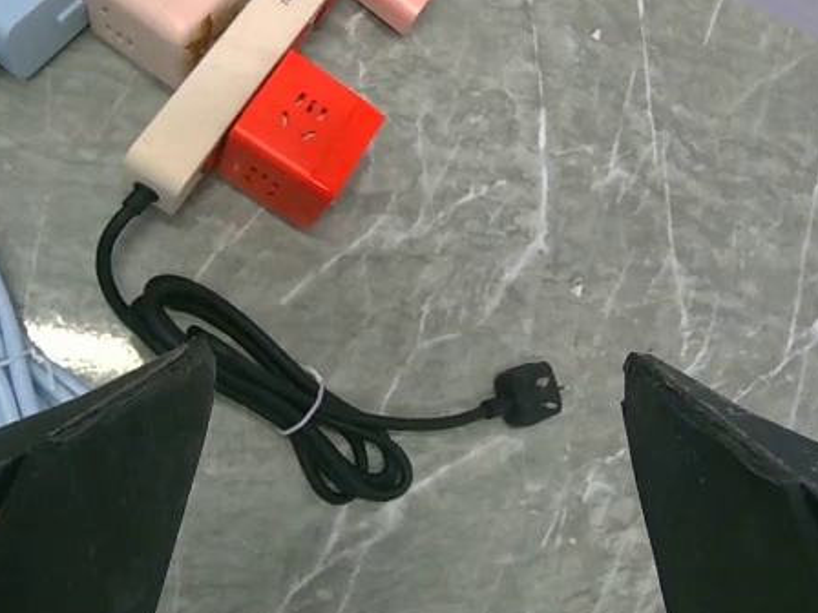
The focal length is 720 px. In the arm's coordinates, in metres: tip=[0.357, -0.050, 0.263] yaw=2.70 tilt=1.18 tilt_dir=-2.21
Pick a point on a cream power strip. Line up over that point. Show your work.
Cream power strip: pixel (272, 19)
Spot straight below the gripper: (222, 422)
Offset right in the picture ≈ -0.002 m
Offset up in the picture ≈ 0.199 m
Picture right, in the arm's axes = (cos(yaw), sin(yaw)) = (cos(2.70), sin(2.70)) = (-0.904, 0.427)
Picture up, in the arm's axes = (-sin(yaw), cos(yaw)) = (-0.427, -0.904)
Move = offset right × picture right + offset up × picture up = -0.002 × (-0.904, 0.427) + 0.199 × (-0.427, -0.904) = (-0.083, -0.181) m
Goal = tip + move = (0.357, -0.050) + (-0.083, -0.181) = (0.274, -0.231) m
Distance to move = √((-0.083)² + (-0.181)²) = 0.199 m
Lined up before moving (within 0.02 m)? 0.199 ≥ 0.02, so no
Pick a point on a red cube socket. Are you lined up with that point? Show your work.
Red cube socket: pixel (298, 139)
Spot straight below the gripper: (222, 422)
Offset right in the picture ≈ 0.014 m
Offset up in the picture ≈ 0.133 m
Picture right, in the arm's axes = (cos(yaw), sin(yaw)) = (cos(2.70), sin(2.70)) = (-0.904, 0.427)
Picture up, in the arm's axes = (-sin(yaw), cos(yaw)) = (-0.427, -0.904)
Move = offset right × picture right + offset up × picture up = 0.014 × (-0.904, 0.427) + 0.133 × (-0.427, -0.904) = (-0.069, -0.114) m
Goal = tip + move = (0.357, -0.050) + (-0.069, -0.114) = (0.288, -0.164) m
Distance to move = √((-0.069)² + (-0.114)²) = 0.133 m
Lined up (within 0.02 m)? 0.133 ≥ 0.02, so no
